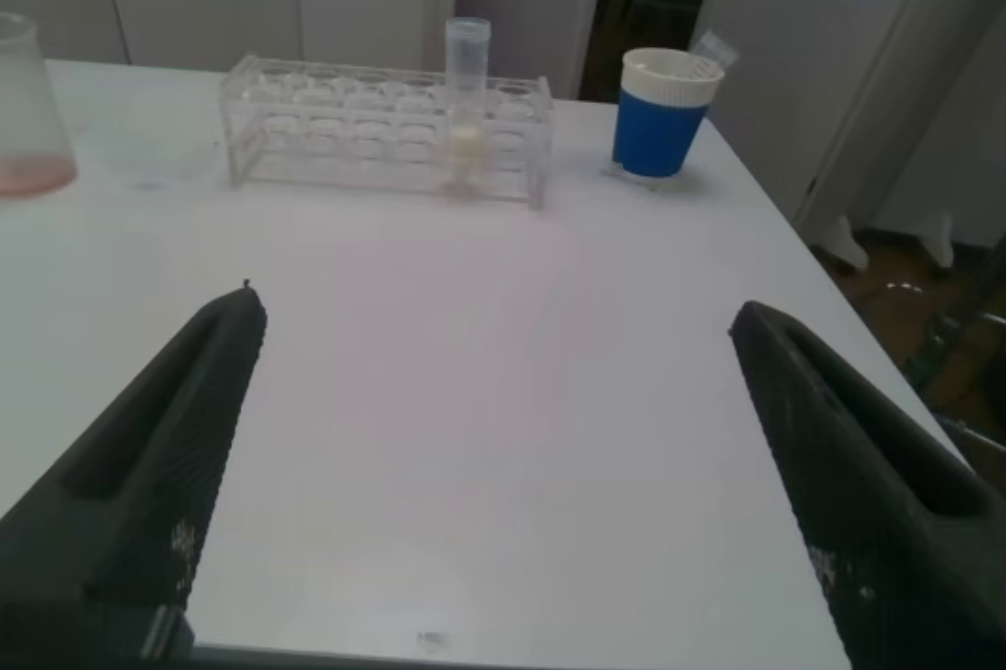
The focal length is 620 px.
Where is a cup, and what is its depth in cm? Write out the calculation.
Pixel: (669, 78)
Opposite edges: (661, 178), (675, 49)
Span in the image = sqrt((675 - 661)^2 + (178 - 49)^2) = 130 px
Physical span: about 10.1 cm
Distance from the camera = focal length * physical span / span in the image = 620 * 10.1 / 130 = 48.2 cm
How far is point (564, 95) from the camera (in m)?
1.216
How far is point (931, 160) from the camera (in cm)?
168.6
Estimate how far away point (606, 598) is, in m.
0.240
